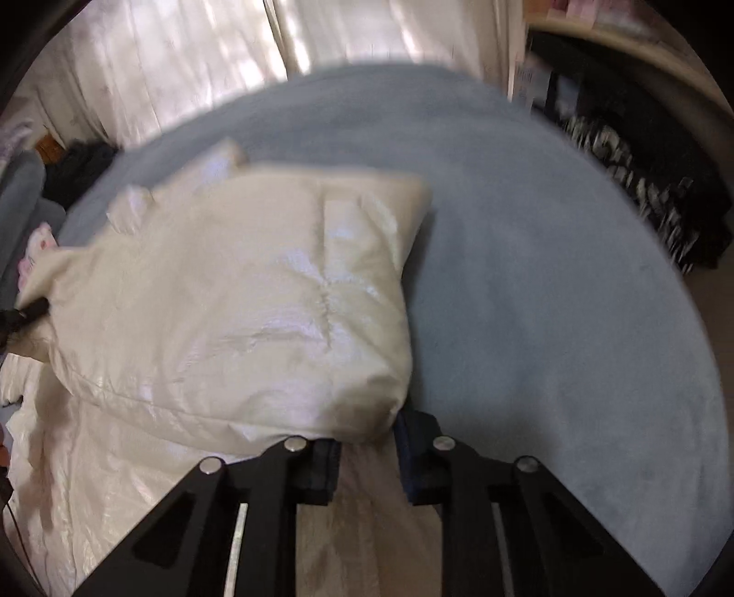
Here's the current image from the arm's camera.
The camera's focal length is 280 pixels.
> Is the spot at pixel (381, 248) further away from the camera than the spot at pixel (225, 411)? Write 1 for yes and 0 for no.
1
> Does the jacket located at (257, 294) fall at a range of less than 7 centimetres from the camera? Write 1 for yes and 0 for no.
0
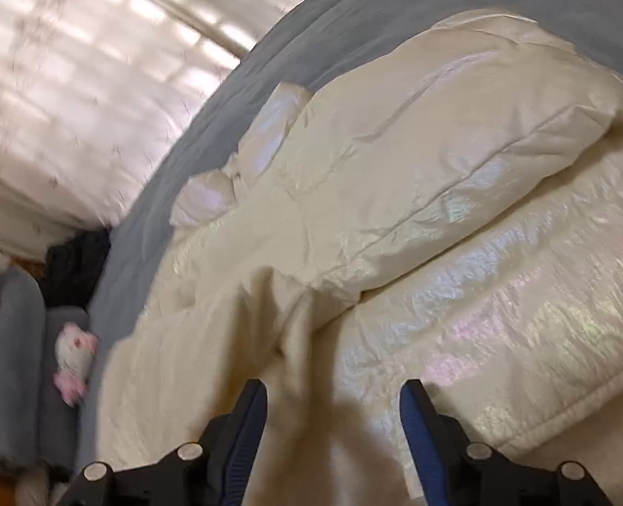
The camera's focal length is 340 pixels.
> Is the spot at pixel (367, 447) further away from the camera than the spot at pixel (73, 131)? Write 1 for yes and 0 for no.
0
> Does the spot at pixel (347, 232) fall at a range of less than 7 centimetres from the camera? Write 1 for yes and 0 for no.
0
